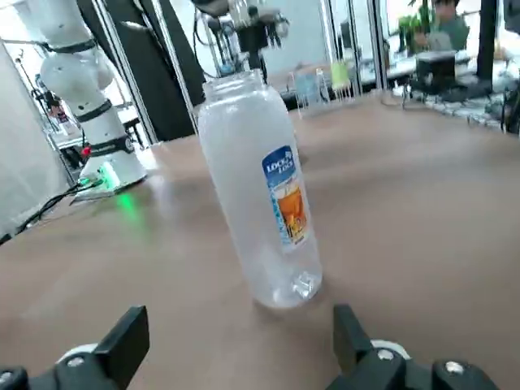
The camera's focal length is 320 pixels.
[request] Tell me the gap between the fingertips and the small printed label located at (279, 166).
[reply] approx. 15.4 cm
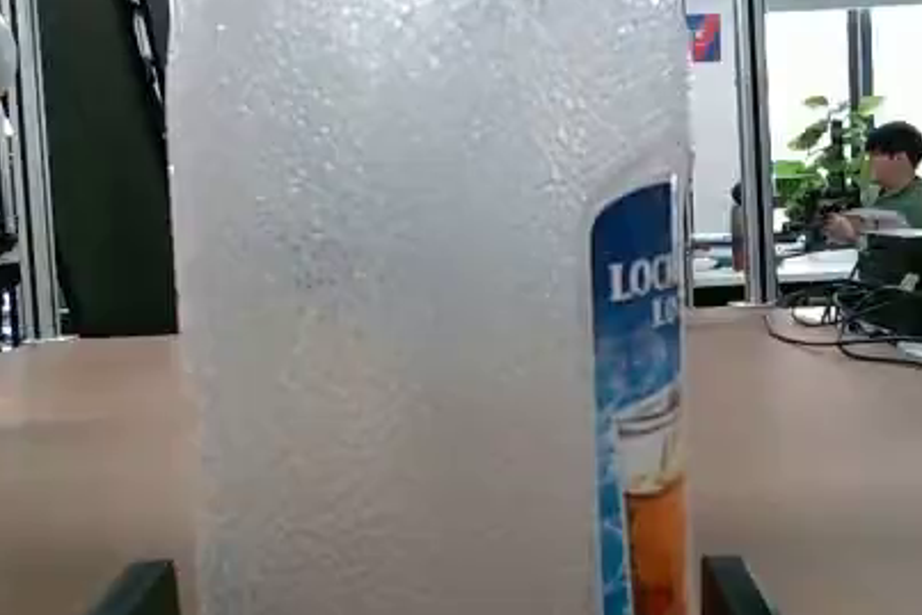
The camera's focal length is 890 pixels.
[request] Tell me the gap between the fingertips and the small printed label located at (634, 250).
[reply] approx. 6.8 cm
